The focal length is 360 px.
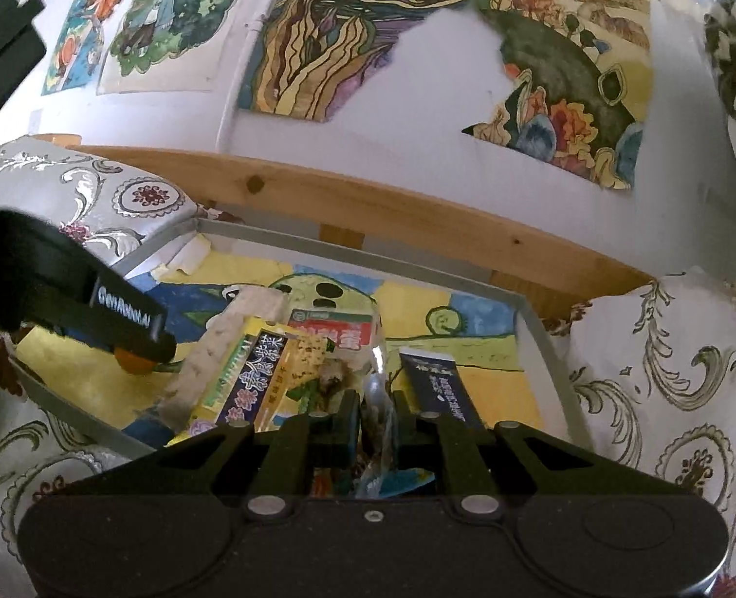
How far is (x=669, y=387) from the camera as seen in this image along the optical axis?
0.19 m

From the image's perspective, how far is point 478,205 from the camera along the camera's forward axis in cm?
41.4

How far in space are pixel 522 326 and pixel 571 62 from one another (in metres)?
0.35

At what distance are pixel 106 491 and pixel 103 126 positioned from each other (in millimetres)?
644

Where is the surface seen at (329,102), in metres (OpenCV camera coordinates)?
(-0.048, -0.243, 0.403)

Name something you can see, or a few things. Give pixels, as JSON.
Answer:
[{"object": "clear crinkly wrapper", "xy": [377, 365]}]

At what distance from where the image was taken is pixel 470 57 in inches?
14.34

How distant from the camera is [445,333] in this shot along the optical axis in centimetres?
31.4

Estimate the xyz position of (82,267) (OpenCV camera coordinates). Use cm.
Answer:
(-8.1, -1.0, 8.0)

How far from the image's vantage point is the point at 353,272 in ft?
1.17

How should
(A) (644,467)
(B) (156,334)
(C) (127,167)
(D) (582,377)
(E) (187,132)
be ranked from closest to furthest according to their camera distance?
(B) (156,334), (A) (644,467), (D) (582,377), (C) (127,167), (E) (187,132)

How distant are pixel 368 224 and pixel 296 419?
0.30 meters

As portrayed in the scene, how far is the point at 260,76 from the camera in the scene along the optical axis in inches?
15.71

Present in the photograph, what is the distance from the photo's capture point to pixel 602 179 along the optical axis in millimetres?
379

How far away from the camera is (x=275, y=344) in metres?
0.20

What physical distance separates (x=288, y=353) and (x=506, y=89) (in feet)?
1.31

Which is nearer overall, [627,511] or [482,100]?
[627,511]

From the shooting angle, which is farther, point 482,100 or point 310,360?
point 482,100
